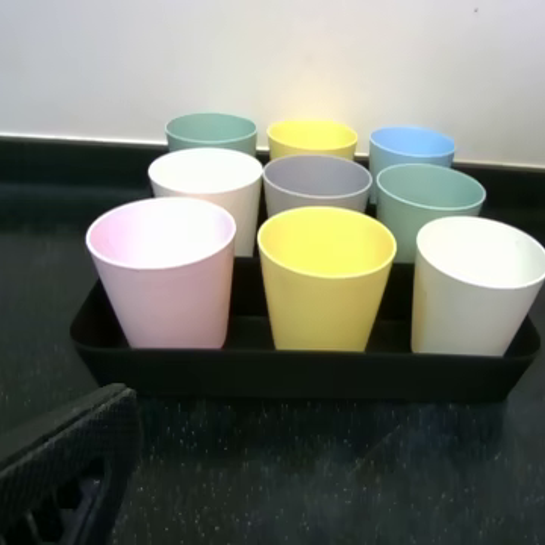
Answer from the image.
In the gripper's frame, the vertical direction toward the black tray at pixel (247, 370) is down.
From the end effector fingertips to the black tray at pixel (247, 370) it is 17.7 cm.
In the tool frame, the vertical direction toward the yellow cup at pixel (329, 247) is down.
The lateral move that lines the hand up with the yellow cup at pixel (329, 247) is 2.4 cm left.
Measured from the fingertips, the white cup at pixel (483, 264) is 22.8 cm away.
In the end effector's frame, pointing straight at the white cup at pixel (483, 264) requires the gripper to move down.
